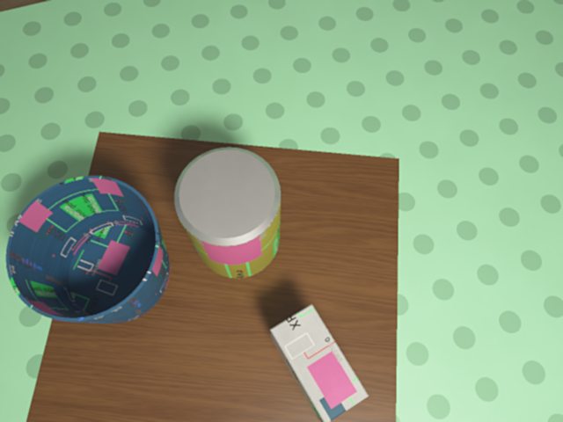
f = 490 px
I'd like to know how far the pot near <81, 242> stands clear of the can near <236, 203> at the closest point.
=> 0.017 meters
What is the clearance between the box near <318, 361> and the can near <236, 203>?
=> 0.053 meters
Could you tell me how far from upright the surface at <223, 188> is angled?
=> 90 deg
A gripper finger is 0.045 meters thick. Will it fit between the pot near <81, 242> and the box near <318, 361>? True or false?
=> True
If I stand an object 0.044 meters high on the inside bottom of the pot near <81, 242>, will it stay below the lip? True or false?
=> True
